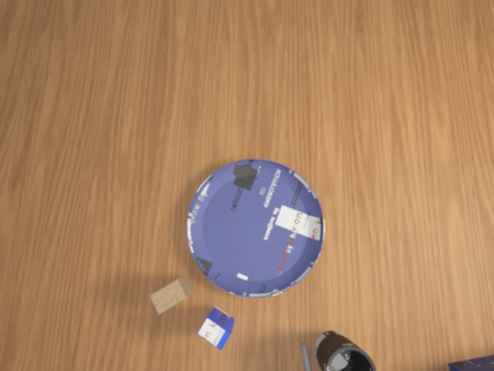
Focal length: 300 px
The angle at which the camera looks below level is 77°.
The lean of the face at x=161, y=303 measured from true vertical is 90°.
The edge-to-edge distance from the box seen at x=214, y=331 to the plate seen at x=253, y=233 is 1 in.
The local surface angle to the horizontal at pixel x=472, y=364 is 90°.
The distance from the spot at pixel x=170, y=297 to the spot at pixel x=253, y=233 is 5 in.
